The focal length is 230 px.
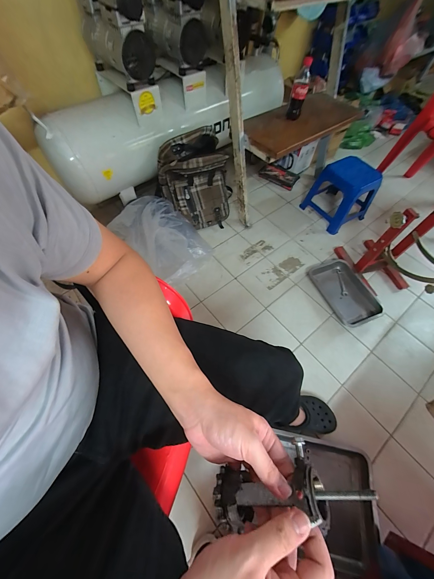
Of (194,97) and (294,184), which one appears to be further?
(294,184)

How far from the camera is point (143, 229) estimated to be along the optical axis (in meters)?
0.873

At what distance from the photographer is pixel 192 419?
247 mm

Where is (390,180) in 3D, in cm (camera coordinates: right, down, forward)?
(104.7, -66.0, 141.0)

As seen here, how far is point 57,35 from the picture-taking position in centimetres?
75.6

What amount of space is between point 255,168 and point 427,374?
1.257 meters

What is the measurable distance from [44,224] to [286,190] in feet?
4.509

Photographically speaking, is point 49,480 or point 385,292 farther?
point 385,292

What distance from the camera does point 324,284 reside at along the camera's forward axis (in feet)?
3.452

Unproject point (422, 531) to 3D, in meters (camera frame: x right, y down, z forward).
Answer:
(0.553, 0.649, 0.629)

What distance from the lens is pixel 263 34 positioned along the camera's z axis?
102.9 cm

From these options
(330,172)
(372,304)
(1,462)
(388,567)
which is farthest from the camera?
(330,172)

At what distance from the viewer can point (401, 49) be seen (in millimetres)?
1324

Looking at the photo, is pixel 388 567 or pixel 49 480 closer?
pixel 49 480

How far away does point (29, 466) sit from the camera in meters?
0.233

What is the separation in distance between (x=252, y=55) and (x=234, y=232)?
80.4 cm

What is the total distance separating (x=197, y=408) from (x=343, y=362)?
81.7cm

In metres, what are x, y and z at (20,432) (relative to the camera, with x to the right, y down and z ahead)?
(-0.191, 0.139, 0.228)

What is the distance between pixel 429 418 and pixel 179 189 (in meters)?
1.275

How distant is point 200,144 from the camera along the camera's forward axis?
0.946m

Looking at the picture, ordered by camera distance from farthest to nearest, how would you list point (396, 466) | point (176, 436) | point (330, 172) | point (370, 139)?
point (370, 139), point (330, 172), point (396, 466), point (176, 436)

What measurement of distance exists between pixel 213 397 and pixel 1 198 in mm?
248

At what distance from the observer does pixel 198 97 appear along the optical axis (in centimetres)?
97.7
